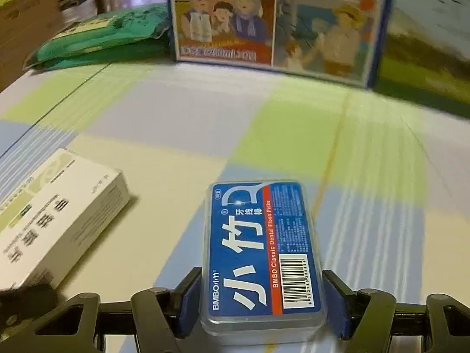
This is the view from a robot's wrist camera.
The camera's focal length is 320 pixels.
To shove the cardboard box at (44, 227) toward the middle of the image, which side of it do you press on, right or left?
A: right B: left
B: left
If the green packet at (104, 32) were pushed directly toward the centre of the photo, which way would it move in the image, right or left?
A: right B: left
A: right
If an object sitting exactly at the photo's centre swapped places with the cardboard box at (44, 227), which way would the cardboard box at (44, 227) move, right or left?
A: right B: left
A: right
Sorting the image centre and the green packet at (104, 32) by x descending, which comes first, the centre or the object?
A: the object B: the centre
B: the centre
